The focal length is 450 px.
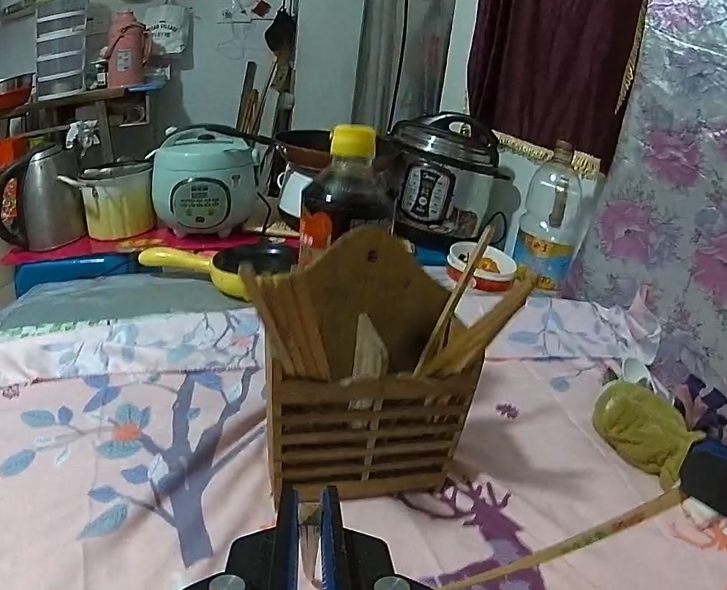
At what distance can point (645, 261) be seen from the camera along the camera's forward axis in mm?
659

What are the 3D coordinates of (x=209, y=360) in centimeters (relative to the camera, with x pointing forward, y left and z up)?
(46.2, 16.6, -6.8)

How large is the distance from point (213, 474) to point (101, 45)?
7.000 feet

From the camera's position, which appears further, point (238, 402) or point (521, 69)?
point (521, 69)

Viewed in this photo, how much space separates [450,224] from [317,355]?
749 mm

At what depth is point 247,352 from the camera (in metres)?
0.494

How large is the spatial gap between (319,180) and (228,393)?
0.747 ft

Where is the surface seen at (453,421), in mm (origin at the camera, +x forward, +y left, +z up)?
(321, -69, -92)

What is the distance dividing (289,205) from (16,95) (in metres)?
1.532

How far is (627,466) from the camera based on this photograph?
394mm

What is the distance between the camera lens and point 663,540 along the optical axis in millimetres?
303

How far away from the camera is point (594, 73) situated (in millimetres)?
632

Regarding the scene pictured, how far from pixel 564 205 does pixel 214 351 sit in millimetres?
655

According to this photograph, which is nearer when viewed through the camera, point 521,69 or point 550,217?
point 550,217

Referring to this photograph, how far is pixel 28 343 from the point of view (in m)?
0.442

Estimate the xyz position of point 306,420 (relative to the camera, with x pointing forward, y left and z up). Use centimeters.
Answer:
(28.3, 3.7, -8.1)

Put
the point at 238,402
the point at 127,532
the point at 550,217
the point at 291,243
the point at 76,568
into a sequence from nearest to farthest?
the point at 76,568 → the point at 127,532 → the point at 238,402 → the point at 550,217 → the point at 291,243

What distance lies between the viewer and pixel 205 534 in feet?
0.884

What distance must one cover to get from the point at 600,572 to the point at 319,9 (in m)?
2.280

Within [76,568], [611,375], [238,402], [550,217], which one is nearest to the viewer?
[76,568]

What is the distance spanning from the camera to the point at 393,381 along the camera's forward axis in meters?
0.288

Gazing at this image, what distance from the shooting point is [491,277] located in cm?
69.3

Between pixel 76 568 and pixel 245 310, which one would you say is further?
pixel 245 310
